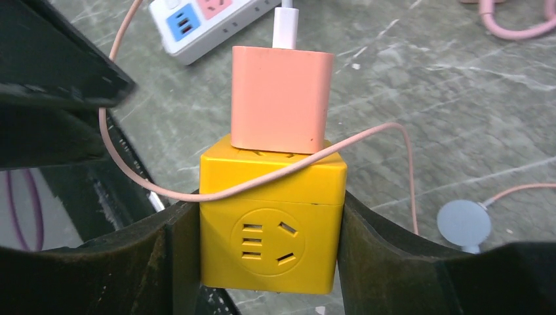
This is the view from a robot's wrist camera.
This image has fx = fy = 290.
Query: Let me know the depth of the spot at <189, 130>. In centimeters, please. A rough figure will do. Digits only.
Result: 33
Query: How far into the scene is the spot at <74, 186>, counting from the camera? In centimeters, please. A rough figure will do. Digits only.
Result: 36
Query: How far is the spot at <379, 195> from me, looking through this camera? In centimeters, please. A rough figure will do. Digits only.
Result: 27
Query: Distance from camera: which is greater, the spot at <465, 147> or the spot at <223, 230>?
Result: spot at <465, 147>
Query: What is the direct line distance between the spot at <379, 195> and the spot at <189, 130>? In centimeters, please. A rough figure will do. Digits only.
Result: 22
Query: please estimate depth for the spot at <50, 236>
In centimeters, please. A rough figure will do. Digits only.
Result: 37
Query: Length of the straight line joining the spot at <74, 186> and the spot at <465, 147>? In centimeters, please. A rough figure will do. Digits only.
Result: 45
